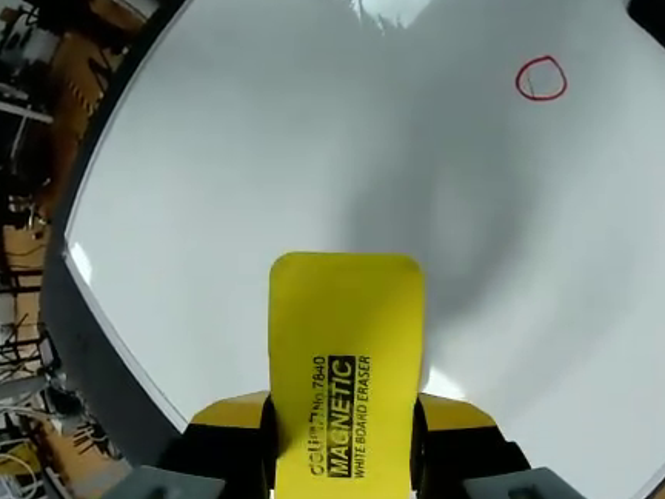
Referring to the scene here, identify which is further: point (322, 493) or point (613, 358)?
point (613, 358)

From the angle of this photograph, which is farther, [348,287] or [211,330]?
[211,330]

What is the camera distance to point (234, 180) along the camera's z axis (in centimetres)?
20.1

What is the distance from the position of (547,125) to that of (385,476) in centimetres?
18.1

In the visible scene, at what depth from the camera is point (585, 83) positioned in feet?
0.423

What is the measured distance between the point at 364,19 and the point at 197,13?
171 mm

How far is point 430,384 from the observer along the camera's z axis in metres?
0.160

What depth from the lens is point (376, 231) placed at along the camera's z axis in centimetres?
17.1

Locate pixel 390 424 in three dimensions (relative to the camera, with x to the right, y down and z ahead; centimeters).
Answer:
(1.7, 5.2, 8.6)

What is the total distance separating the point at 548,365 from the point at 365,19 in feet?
0.776

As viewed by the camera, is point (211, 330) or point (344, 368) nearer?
point (344, 368)

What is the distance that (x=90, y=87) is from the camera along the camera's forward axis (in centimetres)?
163.7

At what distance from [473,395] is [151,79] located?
1.160 ft

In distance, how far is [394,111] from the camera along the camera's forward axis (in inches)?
6.61

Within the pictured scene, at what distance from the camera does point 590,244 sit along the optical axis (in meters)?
0.132

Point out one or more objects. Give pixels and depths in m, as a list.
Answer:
- eraser (345, 411): 0.087 m

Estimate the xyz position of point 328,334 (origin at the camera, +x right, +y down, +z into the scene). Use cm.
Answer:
(-0.1, 2.4, 9.0)

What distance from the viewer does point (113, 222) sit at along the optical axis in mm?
248
